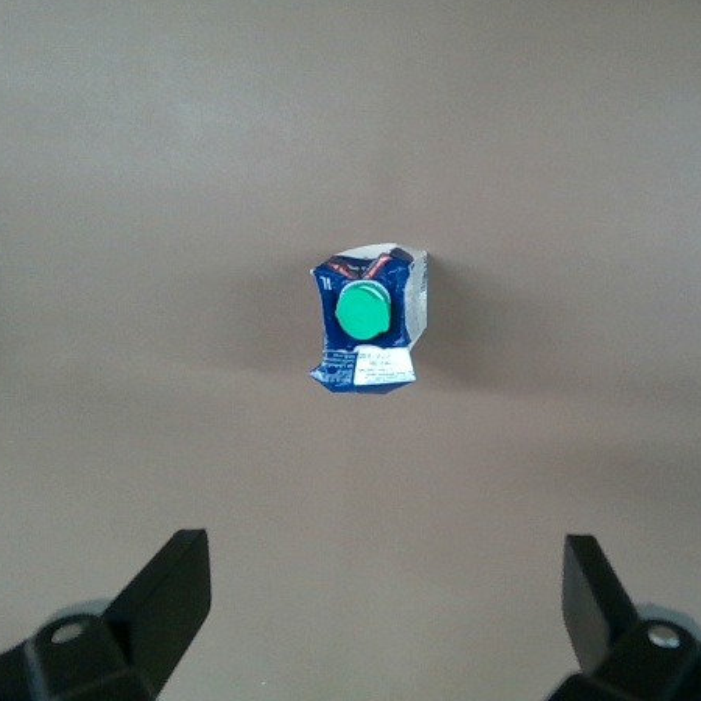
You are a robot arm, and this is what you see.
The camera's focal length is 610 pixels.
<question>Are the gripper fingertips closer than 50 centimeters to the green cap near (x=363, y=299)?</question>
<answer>Yes.</answer>
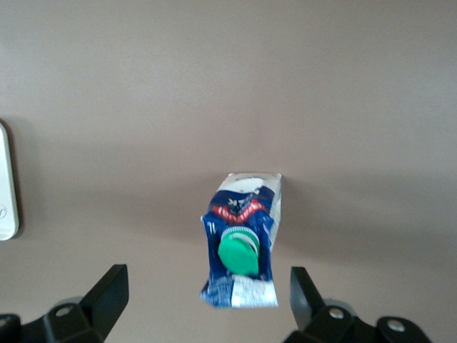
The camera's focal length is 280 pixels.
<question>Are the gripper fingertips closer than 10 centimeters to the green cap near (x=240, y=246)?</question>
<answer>Yes.</answer>
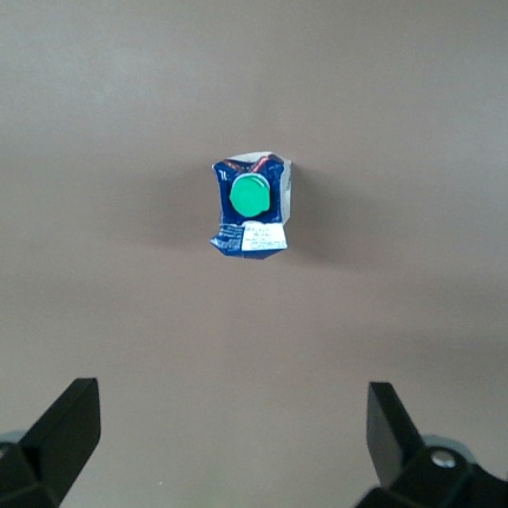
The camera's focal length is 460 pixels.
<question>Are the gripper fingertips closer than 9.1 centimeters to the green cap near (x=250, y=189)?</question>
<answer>No.</answer>
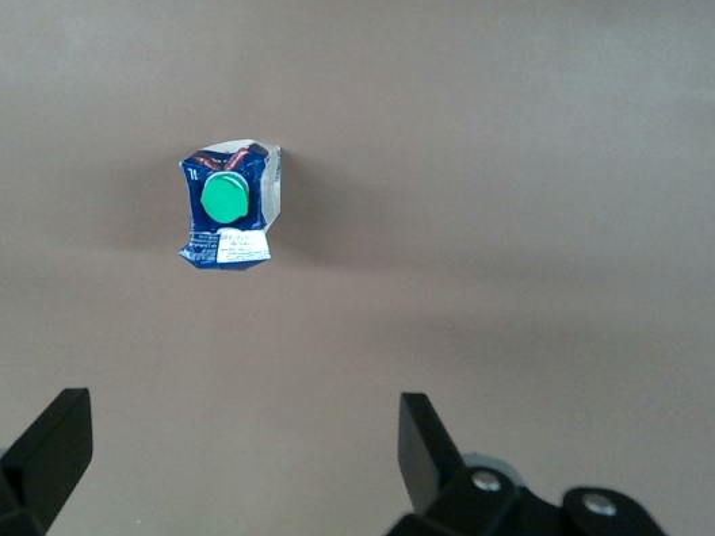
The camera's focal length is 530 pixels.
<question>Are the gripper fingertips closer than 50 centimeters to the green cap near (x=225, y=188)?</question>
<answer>Yes.</answer>
